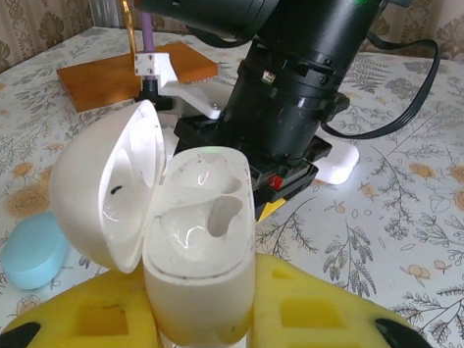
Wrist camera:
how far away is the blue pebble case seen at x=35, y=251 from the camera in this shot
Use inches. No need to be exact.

The camera sees the blue pebble case seen at x=35, y=251 at a depth of 11 inches.

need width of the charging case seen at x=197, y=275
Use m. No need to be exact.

To grasp the charging case seen at x=197, y=275, the gripper must open about 0.04 meters.

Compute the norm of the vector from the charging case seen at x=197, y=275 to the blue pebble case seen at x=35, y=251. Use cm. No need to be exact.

The straight-line distance between the charging case seen at x=197, y=275 and the blue pebble case seen at x=35, y=251 is 25 centimeters.

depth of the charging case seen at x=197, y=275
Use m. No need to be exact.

In camera coordinates, the charging case seen at x=197, y=275 has a depth of 0.06 meters.

